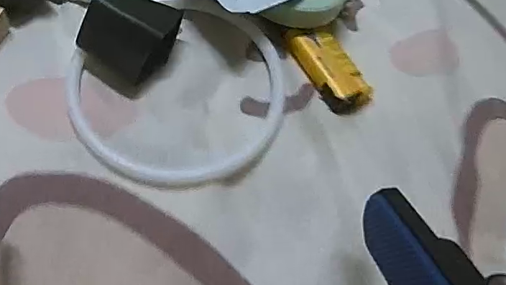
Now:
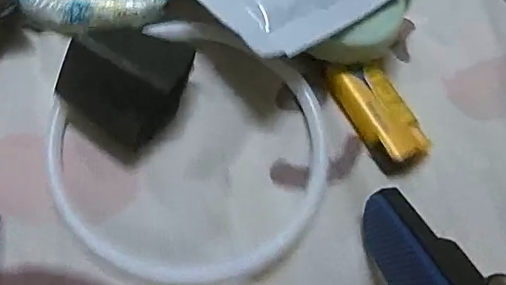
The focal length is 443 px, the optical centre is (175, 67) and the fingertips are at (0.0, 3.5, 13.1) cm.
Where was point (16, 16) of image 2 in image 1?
out of view
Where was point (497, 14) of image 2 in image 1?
out of view
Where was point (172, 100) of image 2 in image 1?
[165, 47]
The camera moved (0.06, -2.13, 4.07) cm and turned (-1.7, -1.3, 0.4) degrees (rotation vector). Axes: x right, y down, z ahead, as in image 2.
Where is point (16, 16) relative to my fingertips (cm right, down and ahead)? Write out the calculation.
Same point in image 1: out of view, so can't triangulate
Estimated depth ≈ 13.7 cm
Right of the camera ≈ -5.2 cm
Down from the camera ≈ -1.6 cm
Offset = (right, down, depth) - fingertips = (-5.2, -1.6, 13.7) - (0.0, 3.5, 13.1) = (-5.2, -5.1, 0.6) cm
Between the fingers? no
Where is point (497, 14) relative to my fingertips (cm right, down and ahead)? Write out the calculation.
Same point in image 1: out of view, so can't triangulate
Estimated depth ≈ 17.2 cm
Right of the camera ≈ 15.6 cm
Down from the camera ≈ -2.5 cm
Offset = (right, down, depth) - fingertips = (15.6, -2.5, 17.2) - (0.0, 3.5, 13.1) = (15.6, -6.0, 4.1) cm
Between the fingers? no
